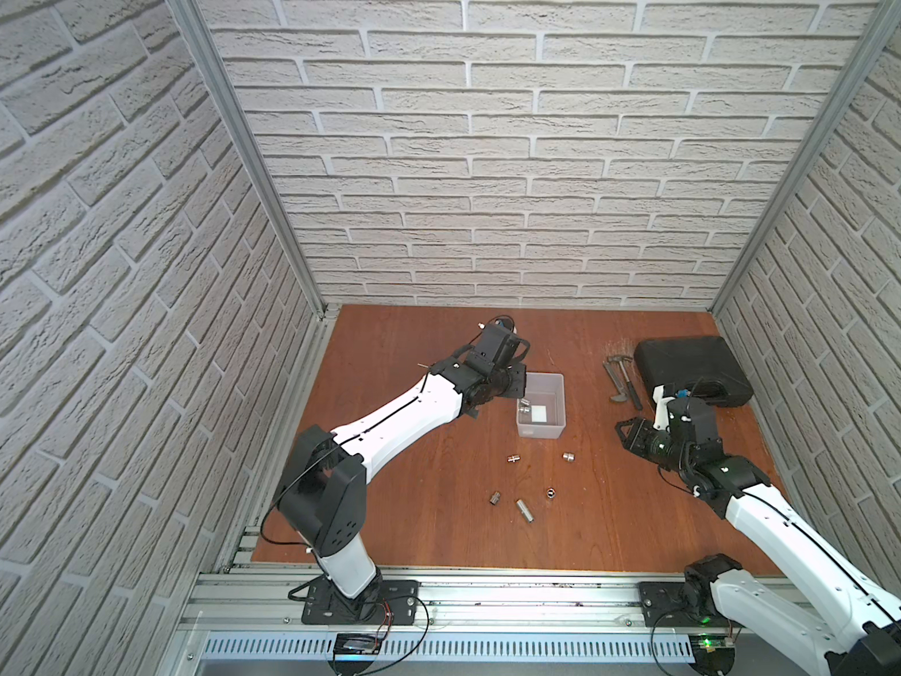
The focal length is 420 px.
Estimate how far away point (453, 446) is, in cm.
95.4
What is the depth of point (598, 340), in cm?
115.7
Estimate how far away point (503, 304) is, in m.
1.261
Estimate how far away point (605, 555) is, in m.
0.814
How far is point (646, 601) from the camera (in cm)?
75.1
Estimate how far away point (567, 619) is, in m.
0.750
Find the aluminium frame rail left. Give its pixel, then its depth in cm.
(326, 320), 123.2 cm
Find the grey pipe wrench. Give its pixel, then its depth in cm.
(619, 397), 103.9 cm
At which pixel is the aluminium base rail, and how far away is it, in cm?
(548, 618), 74.8 cm
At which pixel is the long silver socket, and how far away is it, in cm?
(522, 506), 86.0 cm
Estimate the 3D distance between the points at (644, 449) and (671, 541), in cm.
24.8
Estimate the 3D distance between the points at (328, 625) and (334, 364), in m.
0.597
